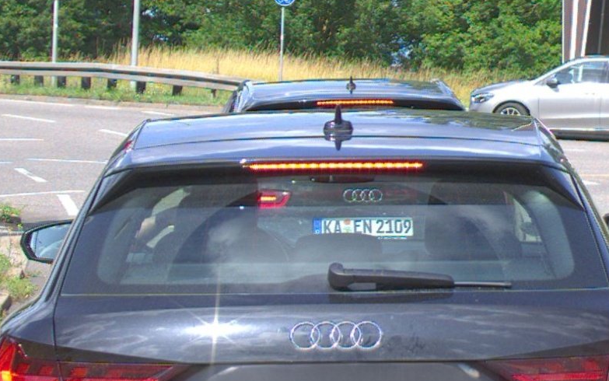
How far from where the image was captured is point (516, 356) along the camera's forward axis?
569 cm

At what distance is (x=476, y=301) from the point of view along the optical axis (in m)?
5.78

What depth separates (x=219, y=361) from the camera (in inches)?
226

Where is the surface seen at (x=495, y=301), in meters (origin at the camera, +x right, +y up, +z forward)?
(0.42, -0.24, 5.78)

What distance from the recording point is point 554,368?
18.8 feet

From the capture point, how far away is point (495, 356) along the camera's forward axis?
18.6 feet

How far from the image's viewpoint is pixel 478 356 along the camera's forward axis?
5761mm

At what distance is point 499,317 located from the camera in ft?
19.0

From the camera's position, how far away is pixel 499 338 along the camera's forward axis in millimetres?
5627

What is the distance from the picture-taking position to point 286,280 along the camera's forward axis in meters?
7.06

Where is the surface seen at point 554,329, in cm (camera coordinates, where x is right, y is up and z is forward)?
(54, -30, 571)

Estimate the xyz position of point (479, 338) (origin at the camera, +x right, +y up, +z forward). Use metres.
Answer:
(0.37, -0.31, 5.66)
